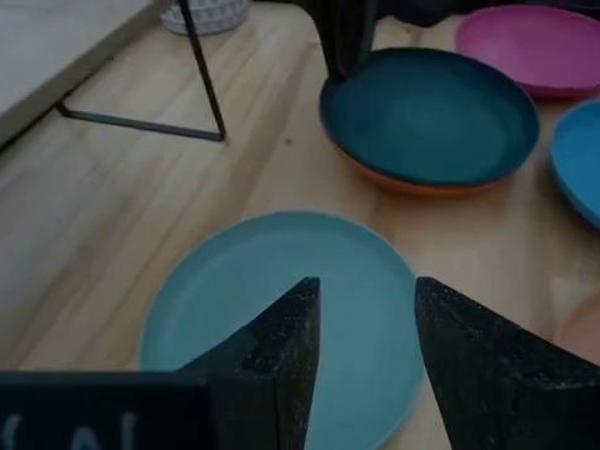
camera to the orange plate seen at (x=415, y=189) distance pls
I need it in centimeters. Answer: Approx. 32.7 cm.
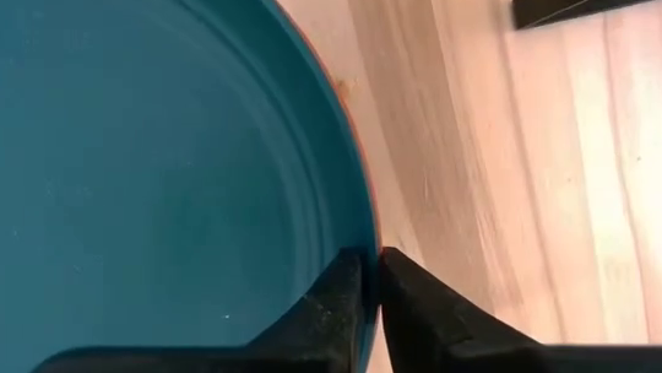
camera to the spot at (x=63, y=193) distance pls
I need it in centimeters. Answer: Approx. 13.2 cm.
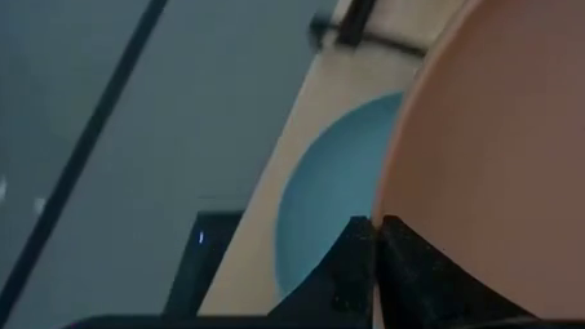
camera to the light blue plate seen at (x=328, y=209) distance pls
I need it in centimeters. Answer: Approx. 29.3 cm.
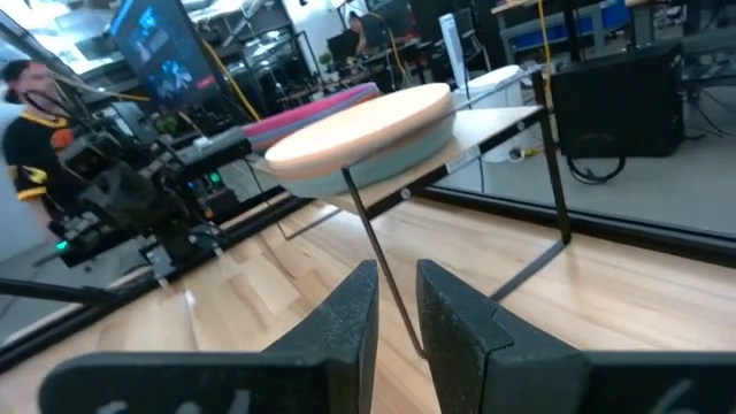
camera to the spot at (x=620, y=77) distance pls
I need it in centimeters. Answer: Approx. 178.9 cm.
